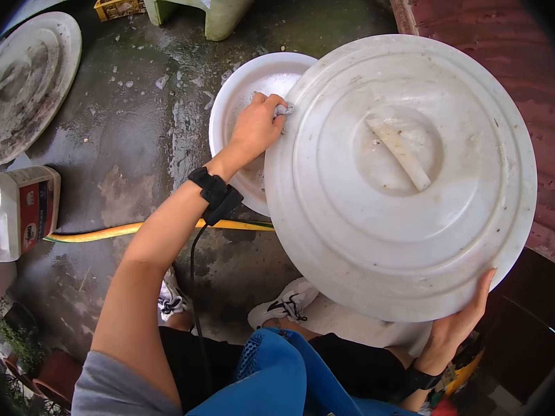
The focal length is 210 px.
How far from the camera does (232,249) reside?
0.54 m

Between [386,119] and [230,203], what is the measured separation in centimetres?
28.4

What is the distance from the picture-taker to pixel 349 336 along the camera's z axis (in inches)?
32.78

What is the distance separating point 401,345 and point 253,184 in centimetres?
169.7

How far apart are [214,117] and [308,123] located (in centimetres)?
16.6

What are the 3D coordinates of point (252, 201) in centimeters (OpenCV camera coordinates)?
(-4.7, -1.2, 39.5)

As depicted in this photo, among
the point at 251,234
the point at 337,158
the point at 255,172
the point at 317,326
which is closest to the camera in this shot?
the point at 337,158

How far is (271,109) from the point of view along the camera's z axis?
323mm

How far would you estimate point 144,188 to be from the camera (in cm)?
42.5

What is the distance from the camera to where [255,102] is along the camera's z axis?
32.5 cm

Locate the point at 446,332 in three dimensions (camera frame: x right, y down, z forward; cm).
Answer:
(22.8, 16.4, 18.0)

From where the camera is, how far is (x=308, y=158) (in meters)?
0.36

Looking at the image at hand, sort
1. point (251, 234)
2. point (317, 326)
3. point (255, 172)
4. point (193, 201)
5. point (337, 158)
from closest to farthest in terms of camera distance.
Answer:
point (193, 201) → point (337, 158) → point (255, 172) → point (251, 234) → point (317, 326)

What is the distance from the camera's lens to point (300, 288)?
0.58m

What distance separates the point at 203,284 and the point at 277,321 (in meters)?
0.23

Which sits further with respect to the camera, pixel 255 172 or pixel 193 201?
pixel 255 172

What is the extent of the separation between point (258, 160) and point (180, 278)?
1.205 feet

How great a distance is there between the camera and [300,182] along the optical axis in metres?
0.36

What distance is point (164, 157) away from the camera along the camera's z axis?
42.8 centimetres

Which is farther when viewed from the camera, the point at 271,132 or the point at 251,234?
the point at 251,234

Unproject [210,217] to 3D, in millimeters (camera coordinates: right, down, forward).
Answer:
(-104, 15, 318)

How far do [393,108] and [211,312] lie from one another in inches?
26.81
